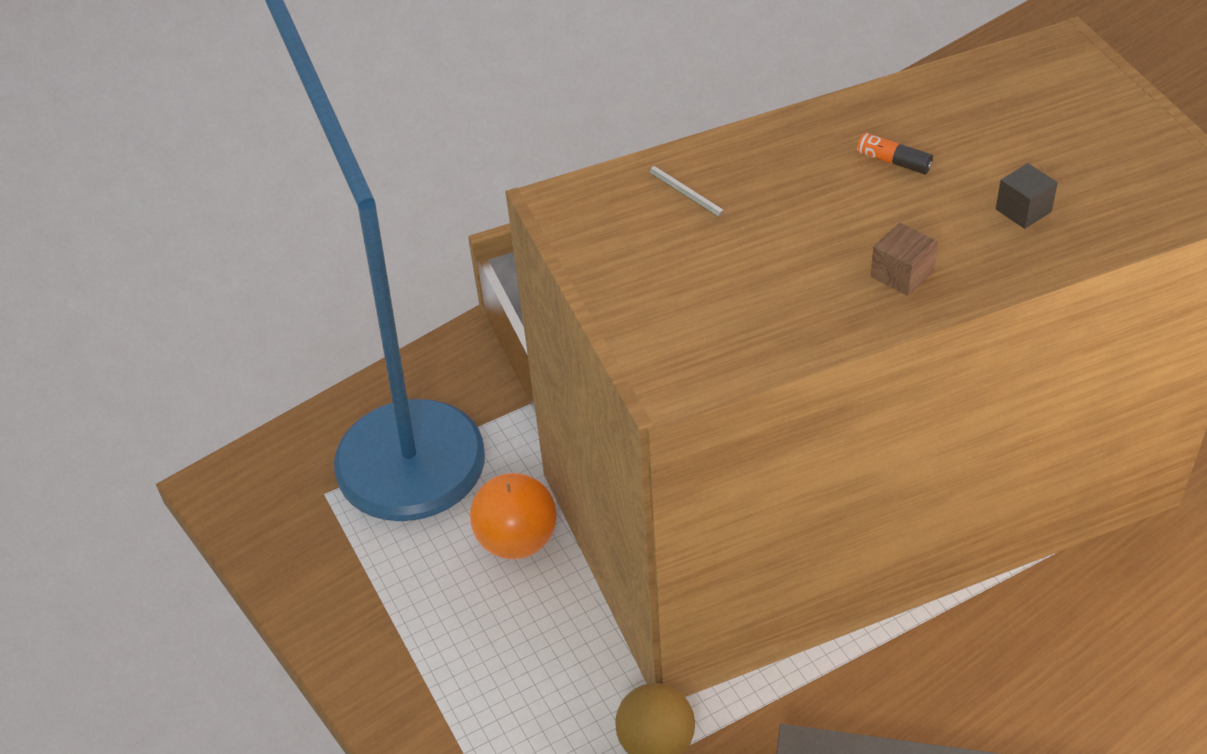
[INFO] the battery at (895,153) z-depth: 105.1 centimetres
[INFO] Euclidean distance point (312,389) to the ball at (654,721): 163.4 centimetres
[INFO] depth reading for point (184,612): 231.5 centimetres
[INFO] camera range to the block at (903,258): 95.7 centimetres
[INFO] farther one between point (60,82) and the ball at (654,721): Point (60,82)
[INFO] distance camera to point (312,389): 260.5 centimetres
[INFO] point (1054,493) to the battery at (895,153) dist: 29.0 centimetres
